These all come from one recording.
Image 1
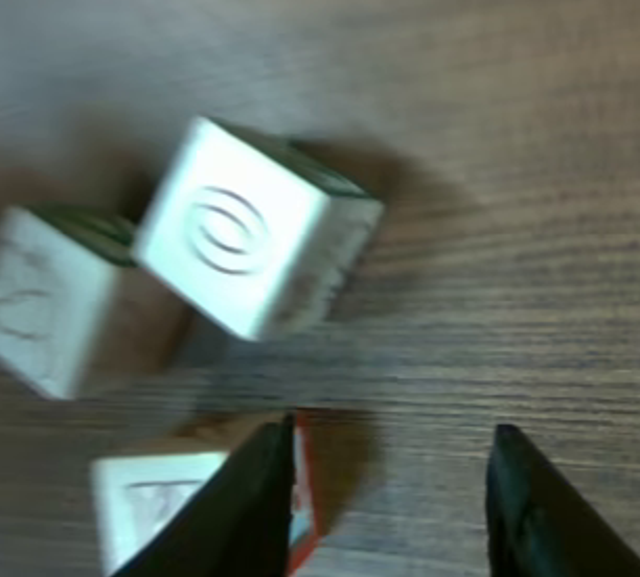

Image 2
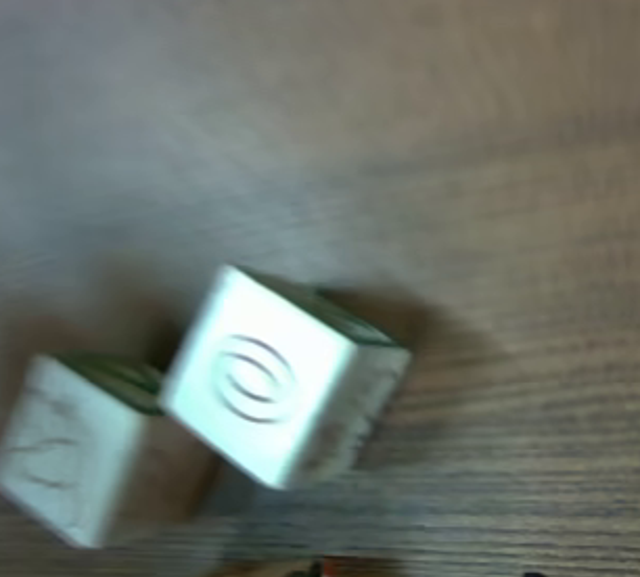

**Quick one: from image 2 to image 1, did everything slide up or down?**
up

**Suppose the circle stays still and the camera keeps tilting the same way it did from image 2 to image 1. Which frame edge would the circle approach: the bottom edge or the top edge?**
the top edge

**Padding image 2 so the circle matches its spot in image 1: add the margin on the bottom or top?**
bottom

